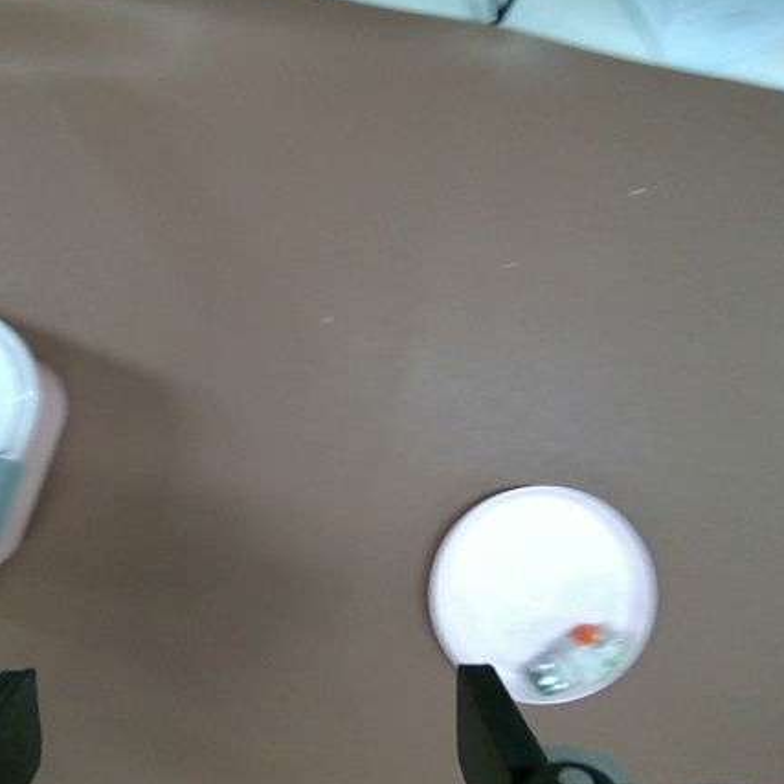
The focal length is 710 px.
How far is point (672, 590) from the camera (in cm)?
61.2
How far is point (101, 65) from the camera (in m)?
0.650
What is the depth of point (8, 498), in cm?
49.6
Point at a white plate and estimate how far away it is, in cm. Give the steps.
Location: (540, 560)
Opposite edges: (430, 594), (656, 594)
Span in the image = 656 - 430 = 226 px
Actual span: about 19.2 cm
Depth = focal length * actual span / span in the image = 710 * 19.2 / 226 = 60.3 cm
